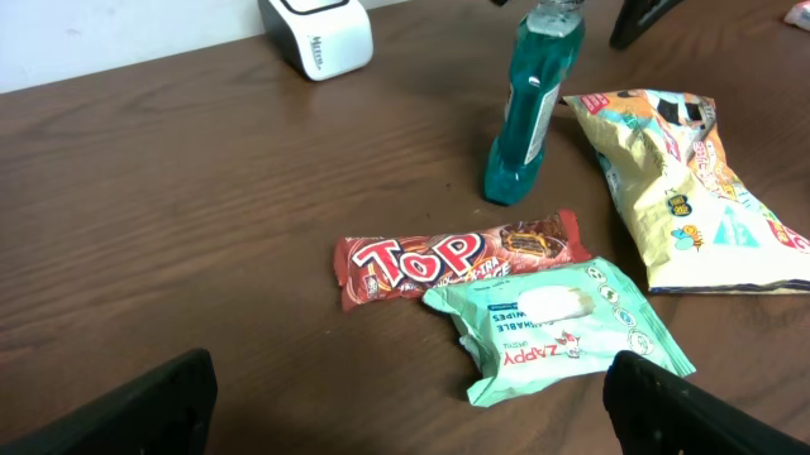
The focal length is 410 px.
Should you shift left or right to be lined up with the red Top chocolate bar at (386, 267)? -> left
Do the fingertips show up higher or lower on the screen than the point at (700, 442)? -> higher
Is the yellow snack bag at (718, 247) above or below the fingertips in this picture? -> above
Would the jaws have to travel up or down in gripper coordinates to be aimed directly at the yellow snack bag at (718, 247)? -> down
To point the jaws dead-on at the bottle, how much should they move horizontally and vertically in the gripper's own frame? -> right 8 centimeters, up 7 centimeters
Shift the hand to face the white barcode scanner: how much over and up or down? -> left 9 centimeters, up 7 centimeters
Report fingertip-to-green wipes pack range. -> 14 centimeters
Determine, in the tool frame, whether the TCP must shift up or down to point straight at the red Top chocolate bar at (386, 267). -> down
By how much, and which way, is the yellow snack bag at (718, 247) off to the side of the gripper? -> right 19 centimeters
